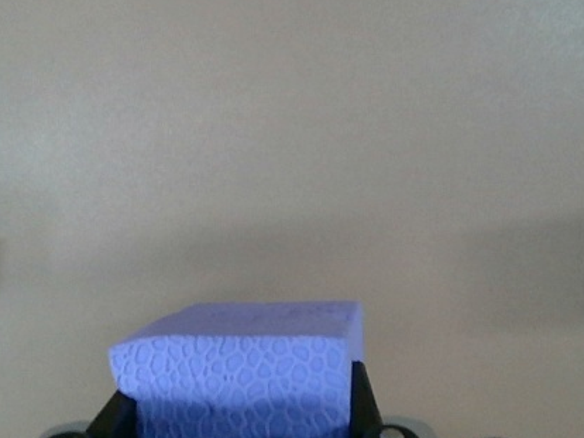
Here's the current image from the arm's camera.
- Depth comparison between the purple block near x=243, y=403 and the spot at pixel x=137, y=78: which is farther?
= spot at pixel x=137, y=78
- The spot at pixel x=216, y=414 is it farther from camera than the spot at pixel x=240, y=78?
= No.
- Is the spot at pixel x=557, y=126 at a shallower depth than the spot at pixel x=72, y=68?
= Yes.
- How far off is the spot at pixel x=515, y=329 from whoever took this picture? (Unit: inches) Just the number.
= 13.6
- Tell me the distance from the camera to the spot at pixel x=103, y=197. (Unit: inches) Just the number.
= 15.5
